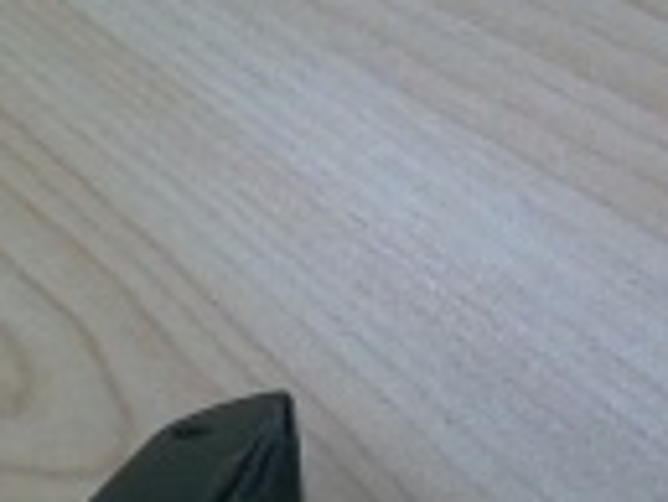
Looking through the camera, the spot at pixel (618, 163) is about 0.13 metres away.
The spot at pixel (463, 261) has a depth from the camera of 0.13 metres.
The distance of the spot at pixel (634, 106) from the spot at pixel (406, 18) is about 0.03 metres.
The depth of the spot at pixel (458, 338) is 0.12 metres.
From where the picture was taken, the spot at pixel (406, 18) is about 0.15 metres away.
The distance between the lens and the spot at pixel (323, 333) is 0.12 metres.
